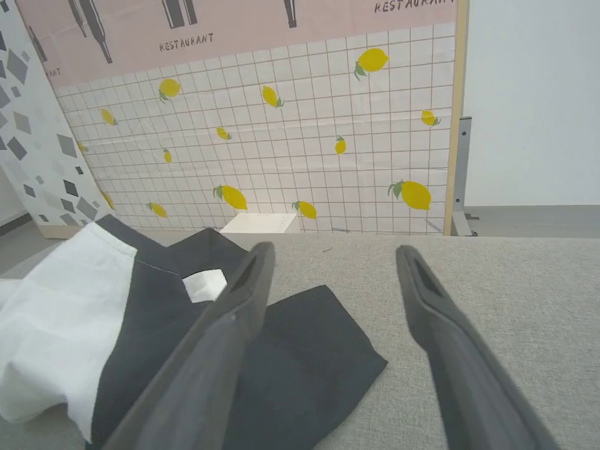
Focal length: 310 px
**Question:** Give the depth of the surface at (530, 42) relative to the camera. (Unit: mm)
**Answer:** In this image, the depth of the surface at (530, 42) is roughly 680 millimeters.

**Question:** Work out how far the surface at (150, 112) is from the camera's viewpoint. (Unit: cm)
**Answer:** Seen from the camera, the surface at (150, 112) lies at a depth of 94.9 centimeters.

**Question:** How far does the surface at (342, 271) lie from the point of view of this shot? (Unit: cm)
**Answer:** Measured from the camera, the surface at (342, 271) is 34.0 centimeters away.

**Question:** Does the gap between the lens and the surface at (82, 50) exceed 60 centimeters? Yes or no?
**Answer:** yes

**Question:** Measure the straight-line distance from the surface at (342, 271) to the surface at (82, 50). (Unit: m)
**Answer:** Straight-line distance, the surface at (342, 271) to the surface at (82, 50): 1.046 meters.

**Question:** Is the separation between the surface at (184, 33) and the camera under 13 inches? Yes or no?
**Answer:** no

